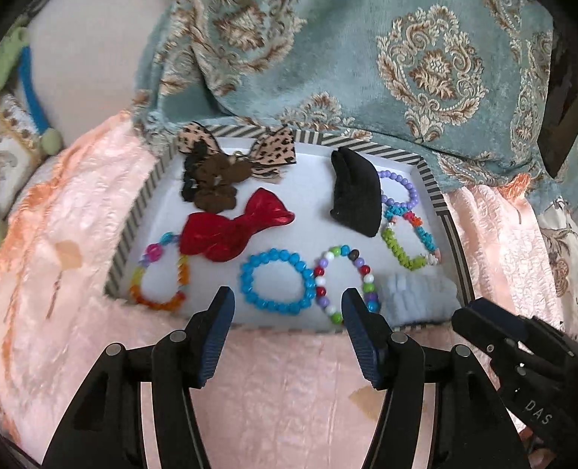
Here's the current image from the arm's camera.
The red bow at pixel x=234, y=228 sits 193 mm from the camera.
The photo places the leopard bow at pixel x=274, y=151 at a depth of 255 mm.
Comparing how far the brown scrunchie at pixel x=211, y=184 and the surface at x=149, y=123 are from the camera, the nearer is the brown scrunchie at pixel x=211, y=184.
As for the surface at x=151, y=334 and the teal patterned cloth at pixel x=402, y=68, the farther away is the teal patterned cloth at pixel x=402, y=68.
The range offset of the surface at x=394, y=167 beyond the surface at x=100, y=287 is 141 mm.
